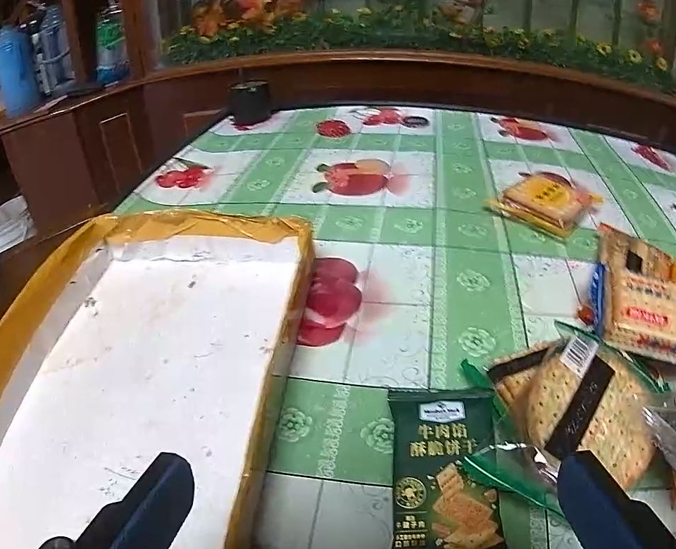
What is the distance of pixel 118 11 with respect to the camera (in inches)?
43.09

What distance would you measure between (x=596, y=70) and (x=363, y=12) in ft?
2.386

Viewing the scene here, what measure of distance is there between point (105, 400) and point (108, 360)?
0.109 ft

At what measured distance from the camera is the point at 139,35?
1158mm

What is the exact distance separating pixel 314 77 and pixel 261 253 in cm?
105.6

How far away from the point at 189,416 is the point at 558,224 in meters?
0.307

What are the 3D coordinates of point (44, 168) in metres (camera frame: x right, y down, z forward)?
(-1.059, -0.414, 1.274)

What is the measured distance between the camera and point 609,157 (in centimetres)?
48.8

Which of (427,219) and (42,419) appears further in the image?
(427,219)

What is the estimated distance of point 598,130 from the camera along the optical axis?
0.569 meters

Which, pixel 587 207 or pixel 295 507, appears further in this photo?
pixel 587 207

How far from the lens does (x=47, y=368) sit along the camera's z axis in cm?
24.4

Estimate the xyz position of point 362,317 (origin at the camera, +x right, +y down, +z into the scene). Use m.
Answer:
(0.016, 0.027, 0.271)

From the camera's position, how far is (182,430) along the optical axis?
208 mm

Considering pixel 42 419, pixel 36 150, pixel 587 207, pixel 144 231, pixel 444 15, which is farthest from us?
pixel 36 150

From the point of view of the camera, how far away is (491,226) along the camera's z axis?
0.348 m

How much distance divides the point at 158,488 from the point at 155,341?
191 millimetres

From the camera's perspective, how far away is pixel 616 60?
103.7cm

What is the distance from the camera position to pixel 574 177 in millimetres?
429

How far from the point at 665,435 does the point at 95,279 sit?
1.257ft

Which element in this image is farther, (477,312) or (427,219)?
(427,219)

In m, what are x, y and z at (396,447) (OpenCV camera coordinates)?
(0.026, 0.078, 0.184)

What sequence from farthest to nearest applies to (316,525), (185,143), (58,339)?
(185,143)
(58,339)
(316,525)
